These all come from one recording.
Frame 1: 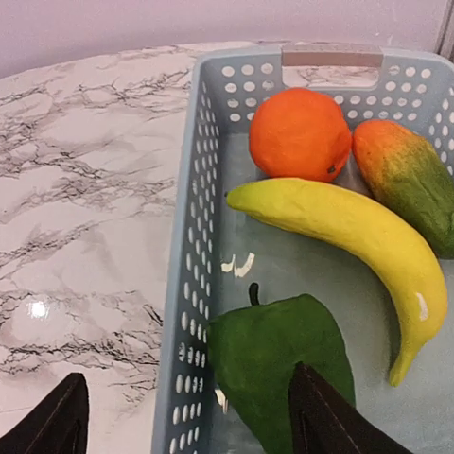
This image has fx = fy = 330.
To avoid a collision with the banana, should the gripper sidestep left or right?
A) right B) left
B
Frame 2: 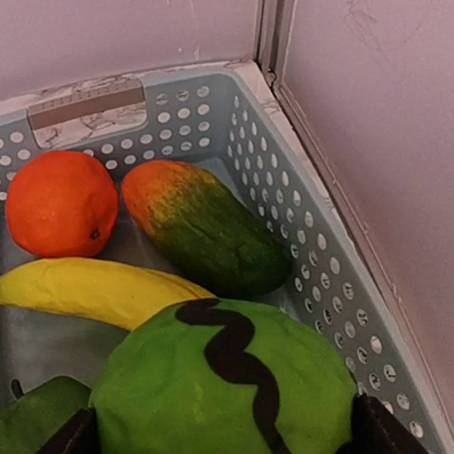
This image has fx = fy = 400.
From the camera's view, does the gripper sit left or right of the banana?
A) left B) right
B
